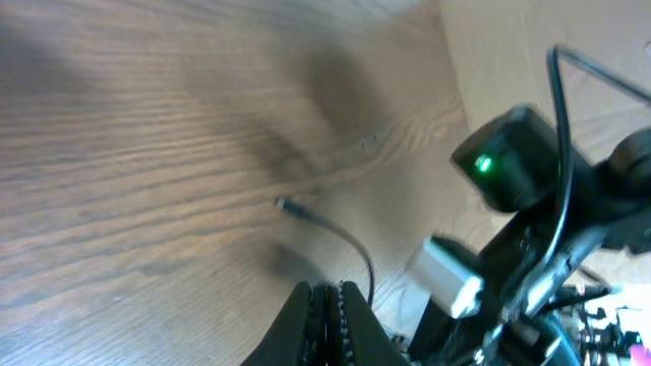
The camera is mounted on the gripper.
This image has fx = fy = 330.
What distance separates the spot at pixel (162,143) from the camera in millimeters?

About 247 mm from the camera.

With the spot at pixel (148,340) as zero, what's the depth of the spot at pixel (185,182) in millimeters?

38 mm farther.

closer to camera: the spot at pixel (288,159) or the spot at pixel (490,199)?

the spot at pixel (490,199)

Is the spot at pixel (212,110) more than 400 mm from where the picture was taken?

no

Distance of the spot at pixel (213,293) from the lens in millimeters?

About 260 mm from the camera.

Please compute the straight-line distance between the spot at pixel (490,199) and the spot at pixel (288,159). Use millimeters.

Approximately 195 mm.

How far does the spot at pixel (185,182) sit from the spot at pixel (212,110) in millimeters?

~69 mm

